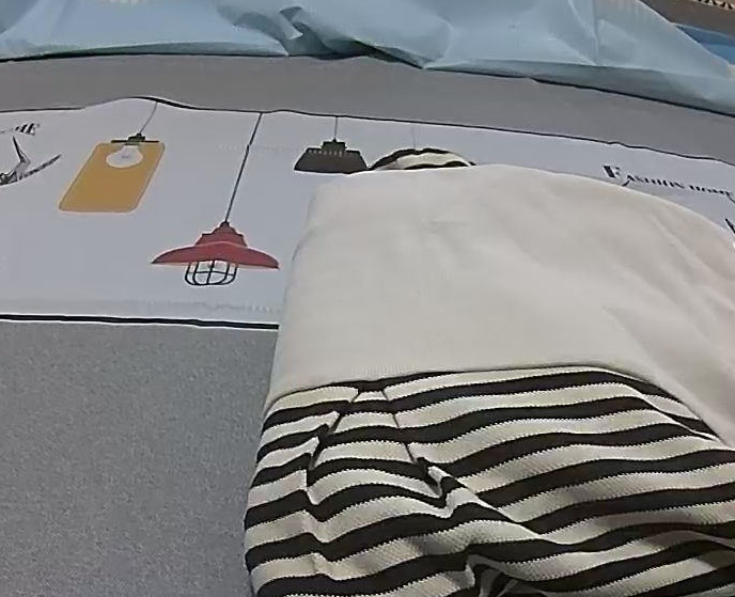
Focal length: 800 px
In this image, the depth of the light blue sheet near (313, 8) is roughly 0.85 metres.
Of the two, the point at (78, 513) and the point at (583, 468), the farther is the point at (78, 513).
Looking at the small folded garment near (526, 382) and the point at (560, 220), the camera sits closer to the small folded garment near (526, 382).
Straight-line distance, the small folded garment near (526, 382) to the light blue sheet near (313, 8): 0.65 metres.
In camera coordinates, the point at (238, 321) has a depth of 0.46 metres.
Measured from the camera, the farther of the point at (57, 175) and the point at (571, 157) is the point at (571, 157).
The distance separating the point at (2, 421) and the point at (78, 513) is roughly 0.08 metres.
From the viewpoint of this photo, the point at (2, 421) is 0.38 metres away.
